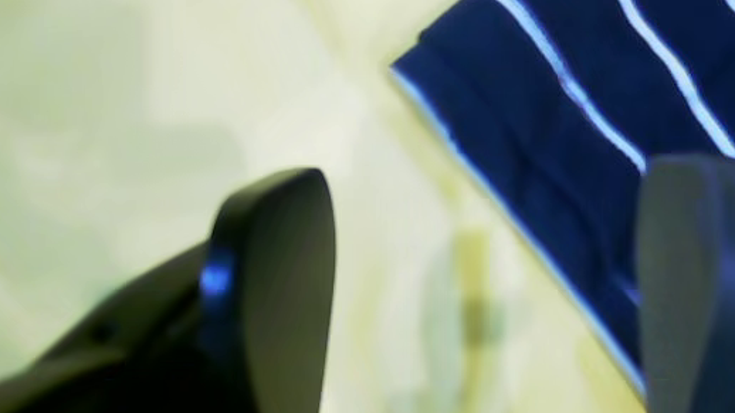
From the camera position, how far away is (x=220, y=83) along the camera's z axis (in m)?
0.208

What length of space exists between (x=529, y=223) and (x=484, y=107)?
0.111 ft

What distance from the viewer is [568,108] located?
0.208 metres

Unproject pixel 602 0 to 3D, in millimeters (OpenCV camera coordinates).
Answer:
(65, -57, 209)

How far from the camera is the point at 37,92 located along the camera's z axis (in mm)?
205

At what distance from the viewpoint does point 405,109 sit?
0.692ft

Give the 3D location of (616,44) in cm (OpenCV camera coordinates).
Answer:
(6.9, -4.5, 20.9)

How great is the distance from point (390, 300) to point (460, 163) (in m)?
0.042

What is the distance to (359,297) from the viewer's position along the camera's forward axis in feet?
0.689

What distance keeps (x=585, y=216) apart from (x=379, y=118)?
6.2 centimetres

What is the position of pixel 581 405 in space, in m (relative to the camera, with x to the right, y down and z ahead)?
(0.062, 0.057, 0.213)

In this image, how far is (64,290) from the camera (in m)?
0.207

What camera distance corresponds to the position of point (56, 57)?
0.205 m

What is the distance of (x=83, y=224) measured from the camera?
207 millimetres

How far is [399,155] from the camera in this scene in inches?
8.31

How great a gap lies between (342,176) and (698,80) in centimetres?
10.4

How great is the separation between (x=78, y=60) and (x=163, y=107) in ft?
0.072

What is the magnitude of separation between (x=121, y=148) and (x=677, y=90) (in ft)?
0.486
